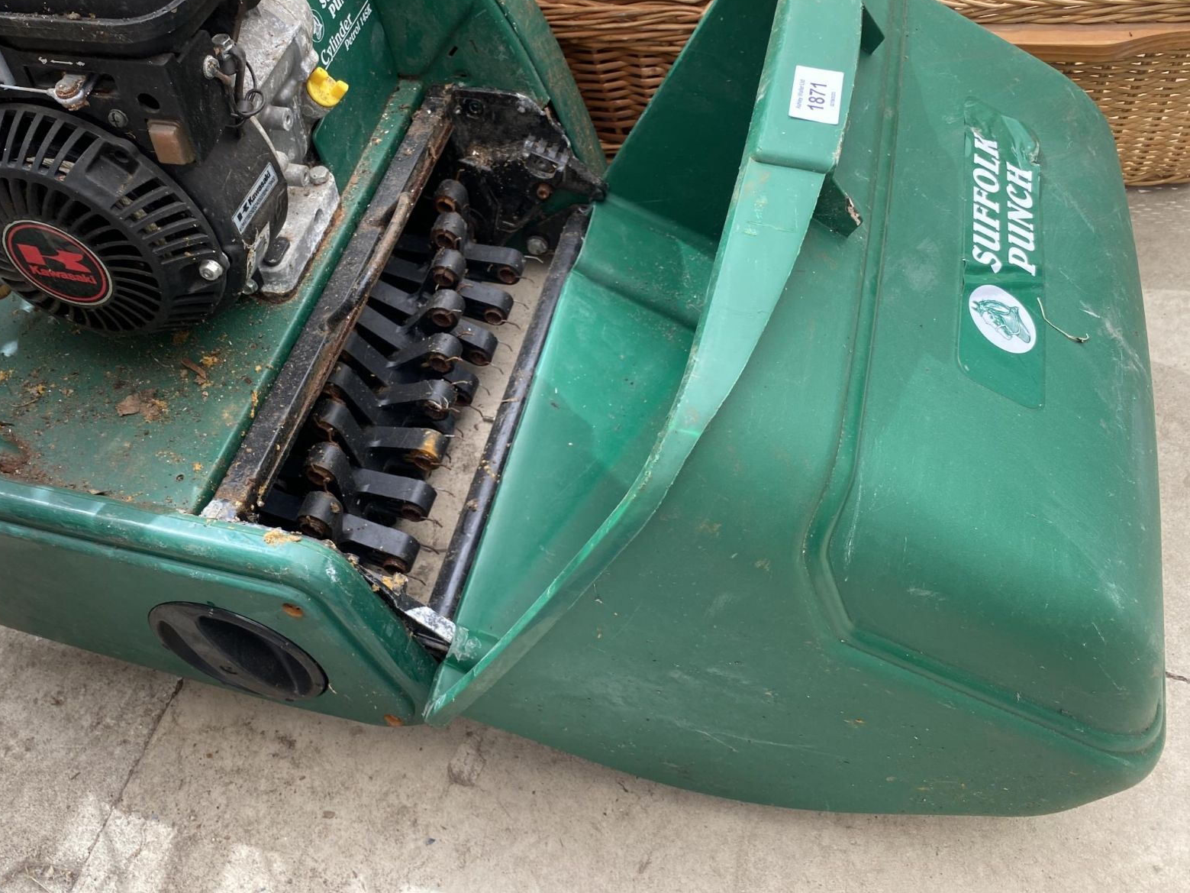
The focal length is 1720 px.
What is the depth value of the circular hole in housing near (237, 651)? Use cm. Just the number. 95.1
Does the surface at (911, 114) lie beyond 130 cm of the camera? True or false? false
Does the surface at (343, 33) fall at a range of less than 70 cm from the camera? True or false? false
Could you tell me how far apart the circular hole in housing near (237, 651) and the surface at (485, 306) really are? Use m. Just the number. 0.300
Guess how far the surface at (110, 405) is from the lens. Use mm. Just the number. 957
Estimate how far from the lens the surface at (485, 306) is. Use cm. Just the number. 113.0
